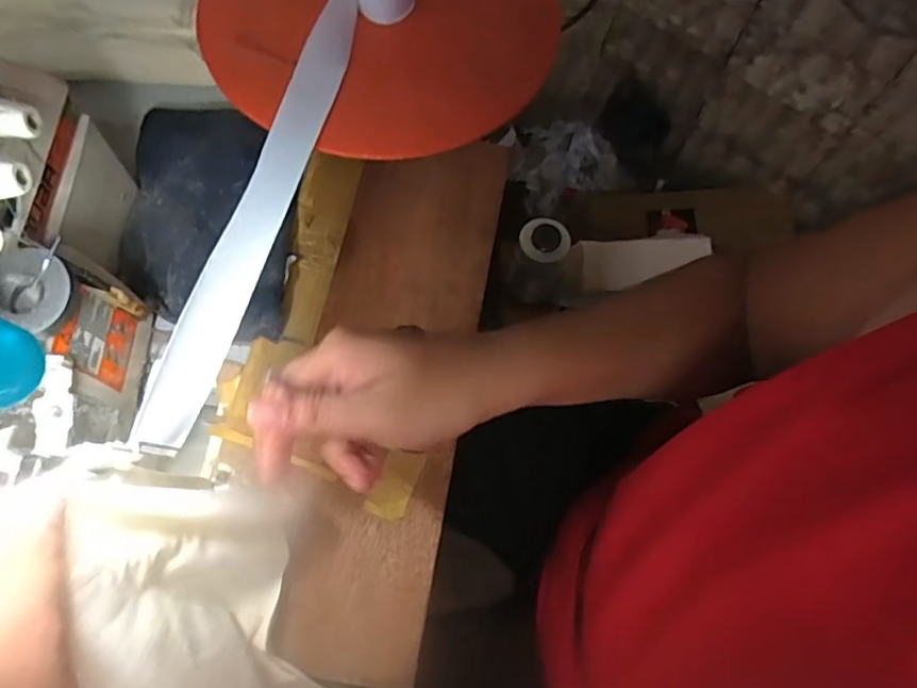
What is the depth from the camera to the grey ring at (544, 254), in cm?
67.3
